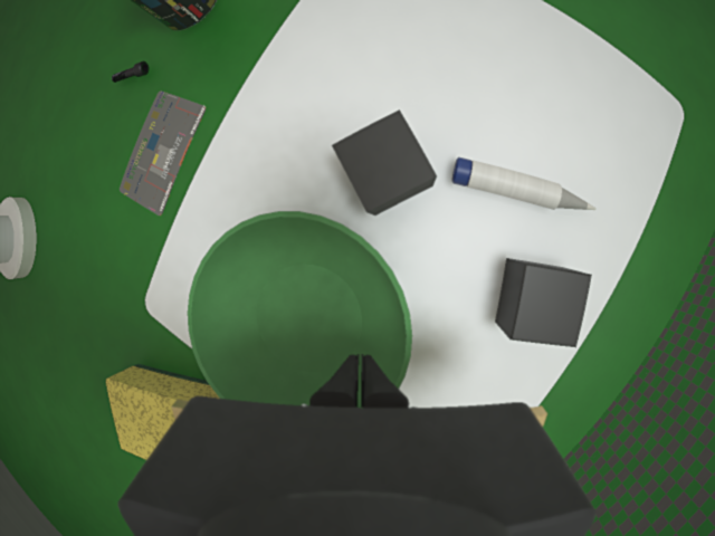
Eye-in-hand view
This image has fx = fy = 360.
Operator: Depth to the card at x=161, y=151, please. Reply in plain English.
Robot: Seen from the camera, the card at x=161, y=151 lies at a depth of 22.7 cm.
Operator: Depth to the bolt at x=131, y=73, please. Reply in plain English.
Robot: Seen from the camera, the bolt at x=131, y=73 lies at a depth of 21.7 cm.
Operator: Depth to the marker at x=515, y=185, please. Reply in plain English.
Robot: Seen from the camera, the marker at x=515, y=185 lies at a depth of 17.8 cm.
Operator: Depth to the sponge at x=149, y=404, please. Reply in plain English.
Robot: Seen from the camera, the sponge at x=149, y=404 lies at a depth of 20.5 cm.
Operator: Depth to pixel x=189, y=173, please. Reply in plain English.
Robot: Seen from the camera, pixel x=189, y=173 lies at a depth of 22.5 cm.
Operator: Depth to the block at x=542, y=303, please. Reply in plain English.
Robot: Seen from the camera, the block at x=542, y=303 lies at a depth of 15.9 cm.
